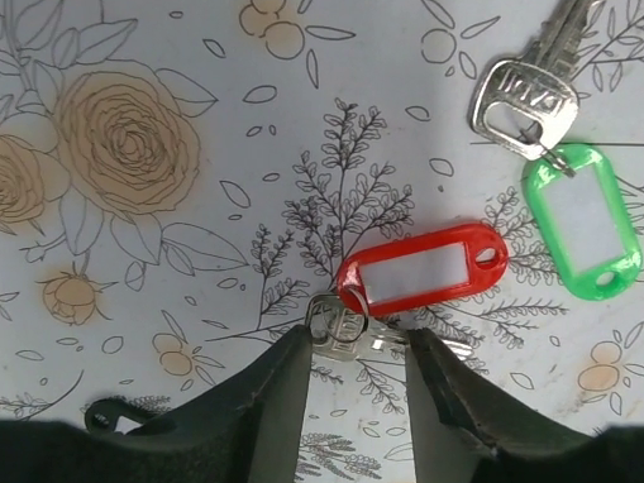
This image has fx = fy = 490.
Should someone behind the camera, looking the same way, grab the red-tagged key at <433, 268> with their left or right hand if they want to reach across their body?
left
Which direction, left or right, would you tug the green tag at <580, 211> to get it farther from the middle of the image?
right
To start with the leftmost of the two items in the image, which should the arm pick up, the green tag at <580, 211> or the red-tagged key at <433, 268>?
the red-tagged key
